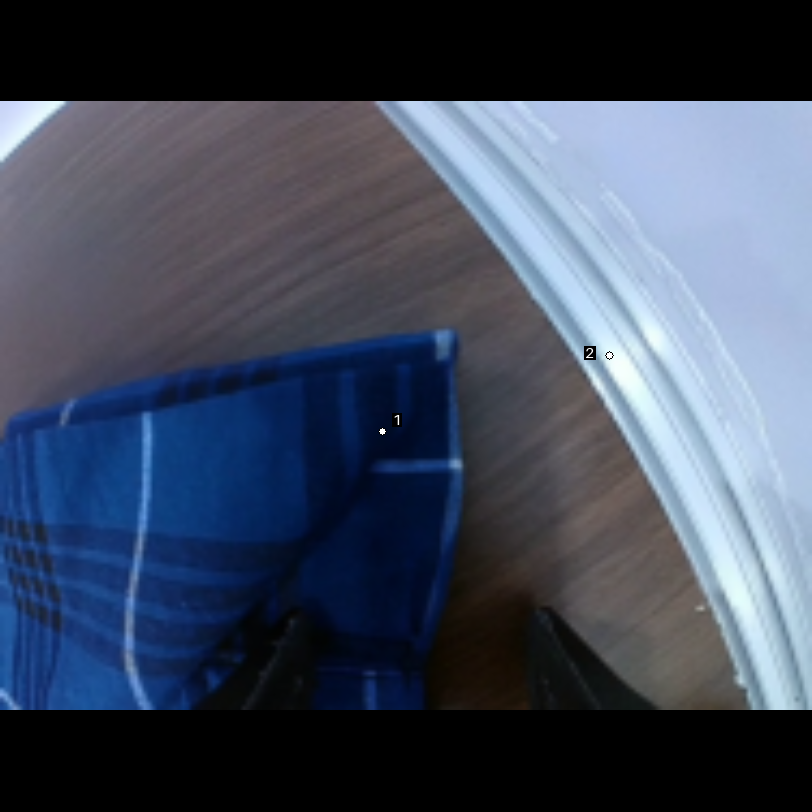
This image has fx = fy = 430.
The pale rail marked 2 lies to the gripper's right.
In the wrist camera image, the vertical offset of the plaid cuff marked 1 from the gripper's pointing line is 4.0cm up.
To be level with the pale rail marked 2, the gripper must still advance 3.9cm.
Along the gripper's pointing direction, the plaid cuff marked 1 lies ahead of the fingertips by 2.8cm.
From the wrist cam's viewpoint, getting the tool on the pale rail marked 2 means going up.
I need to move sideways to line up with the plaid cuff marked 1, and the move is 0.9cm to the left.
